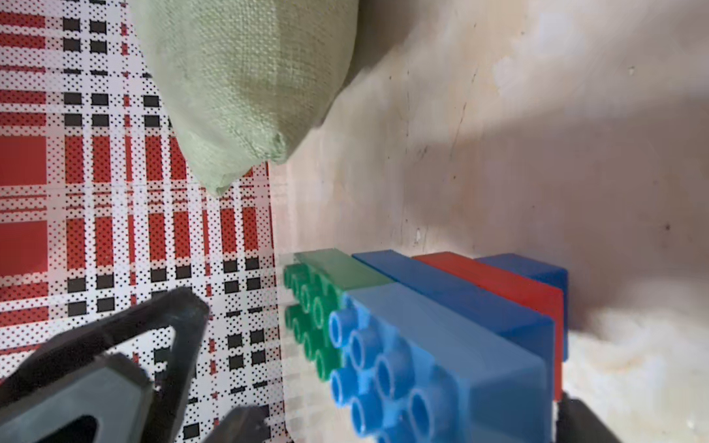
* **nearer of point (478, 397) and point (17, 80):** point (478, 397)
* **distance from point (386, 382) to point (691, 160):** 95 millimetres
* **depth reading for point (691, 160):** 106 millimetres
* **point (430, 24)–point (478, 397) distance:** 189 millimetres
